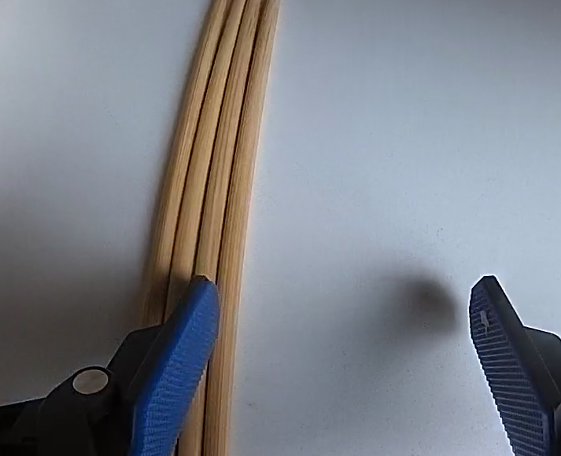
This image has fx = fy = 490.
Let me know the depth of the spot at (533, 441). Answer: 70mm
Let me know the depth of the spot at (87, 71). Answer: 181mm
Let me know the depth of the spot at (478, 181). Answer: 138mm
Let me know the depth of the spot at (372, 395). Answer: 120mm
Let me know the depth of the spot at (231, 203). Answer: 143mm
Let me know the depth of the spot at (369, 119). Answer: 153mm
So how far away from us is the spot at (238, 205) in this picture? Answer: 143mm
